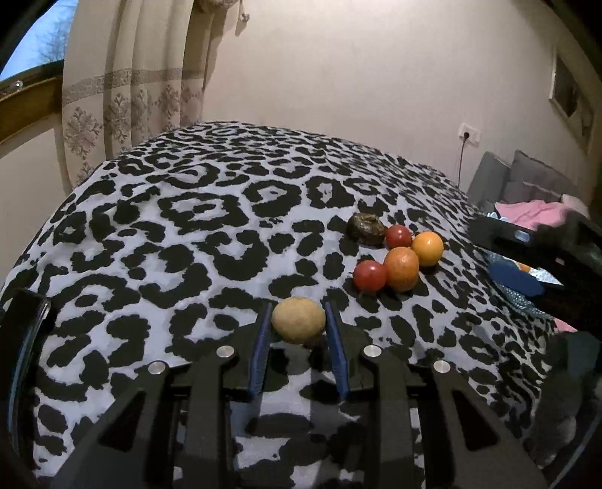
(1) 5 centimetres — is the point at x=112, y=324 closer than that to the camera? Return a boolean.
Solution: false
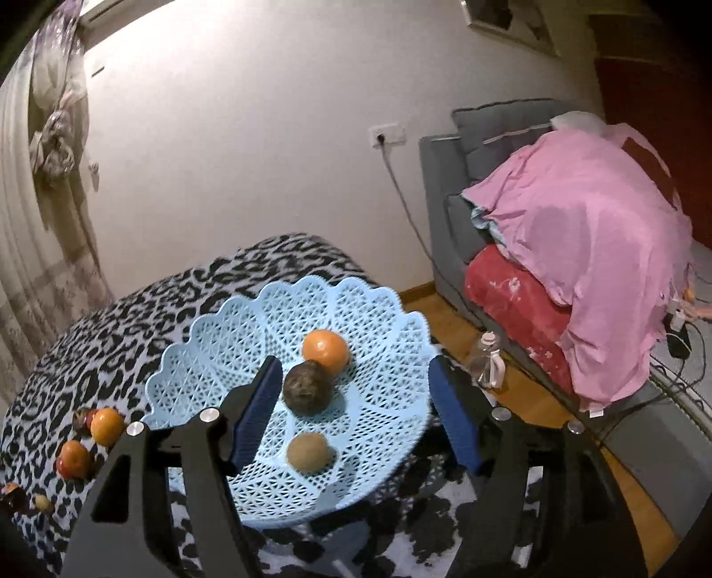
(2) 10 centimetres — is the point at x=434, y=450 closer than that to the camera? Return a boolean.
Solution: false
